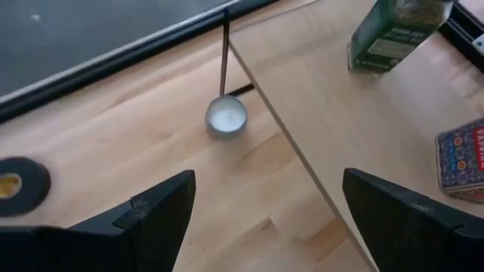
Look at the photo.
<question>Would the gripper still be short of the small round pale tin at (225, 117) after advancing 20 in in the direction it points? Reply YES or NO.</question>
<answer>NO</answer>
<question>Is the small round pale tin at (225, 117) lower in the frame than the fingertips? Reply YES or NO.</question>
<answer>NO</answer>
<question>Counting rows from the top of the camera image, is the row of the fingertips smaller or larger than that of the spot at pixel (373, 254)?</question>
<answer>smaller</answer>
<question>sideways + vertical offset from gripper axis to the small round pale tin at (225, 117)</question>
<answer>left: 3.7 cm, down: 3.8 cm</answer>
